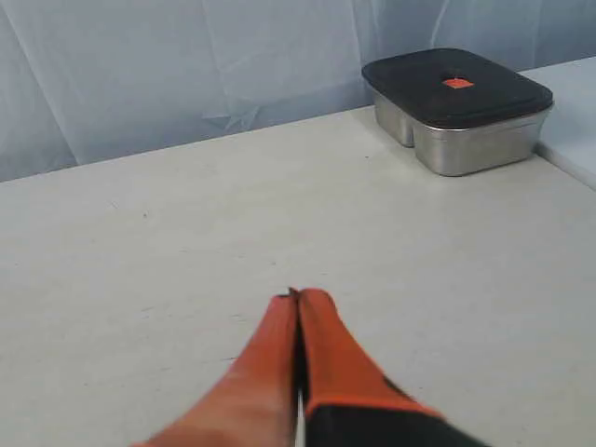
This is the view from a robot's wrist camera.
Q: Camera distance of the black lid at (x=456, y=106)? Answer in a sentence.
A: From the look of it, the black lid at (x=456, y=106) is 47.8 cm from the camera.
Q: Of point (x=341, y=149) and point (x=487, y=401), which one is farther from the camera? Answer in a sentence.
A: Between point (x=487, y=401) and point (x=341, y=149), the one lying at greater depth is point (x=341, y=149).
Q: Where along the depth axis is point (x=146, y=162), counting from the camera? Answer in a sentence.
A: The distance between the lens and point (x=146, y=162) is 62.9 cm.
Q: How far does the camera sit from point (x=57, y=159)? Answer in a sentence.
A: Point (x=57, y=159) appears at a camera distance of 69.6 cm.
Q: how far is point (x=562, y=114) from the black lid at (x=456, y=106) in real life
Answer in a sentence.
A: distance from the black lid at (x=456, y=106) to point (x=562, y=114) is roughly 18.5 cm
